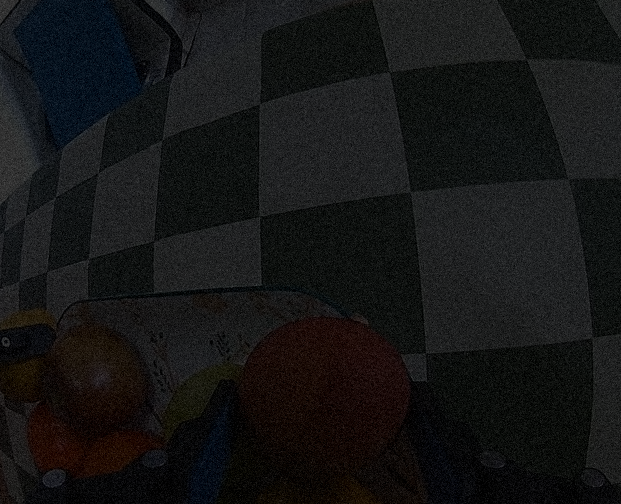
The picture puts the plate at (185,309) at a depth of 17.1 cm.
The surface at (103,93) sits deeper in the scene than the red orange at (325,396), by 57.2 cm.
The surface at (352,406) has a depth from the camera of 8.4 cm.
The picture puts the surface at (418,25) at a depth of 17.7 cm.
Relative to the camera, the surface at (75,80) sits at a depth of 63.7 cm.
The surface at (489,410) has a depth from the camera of 13.0 cm.
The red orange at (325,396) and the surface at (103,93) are 84.2 cm apart.
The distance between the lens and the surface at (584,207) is 12.9 cm.
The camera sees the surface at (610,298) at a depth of 11.8 cm.
